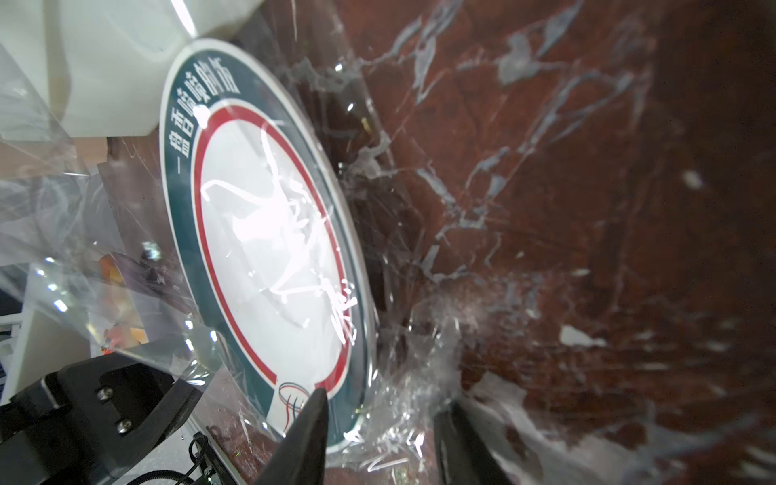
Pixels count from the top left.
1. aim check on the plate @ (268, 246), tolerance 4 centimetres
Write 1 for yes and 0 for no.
0
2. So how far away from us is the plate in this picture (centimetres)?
The plate sits about 13.5 centimetres away.
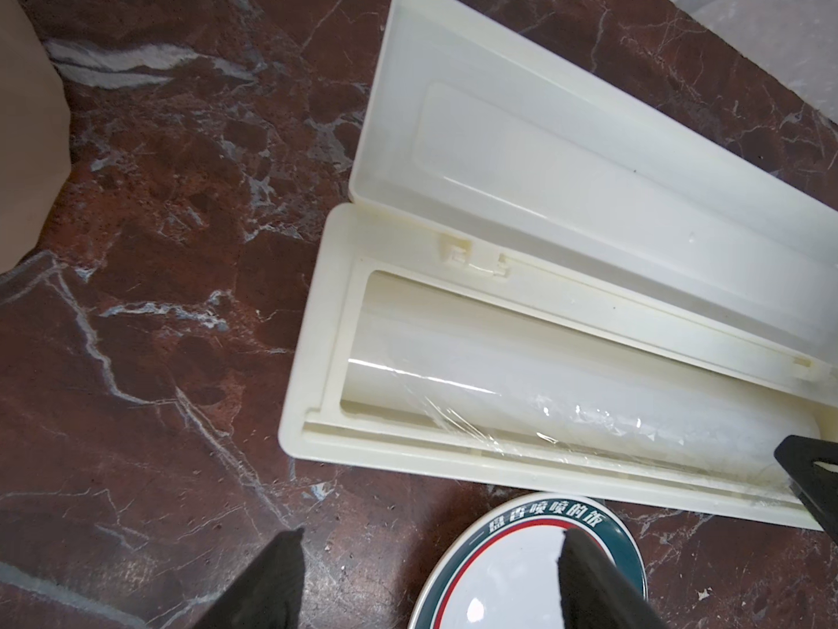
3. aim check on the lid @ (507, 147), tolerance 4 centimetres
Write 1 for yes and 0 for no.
0
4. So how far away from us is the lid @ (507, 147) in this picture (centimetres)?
The lid @ (507, 147) sits about 16.0 centimetres away.
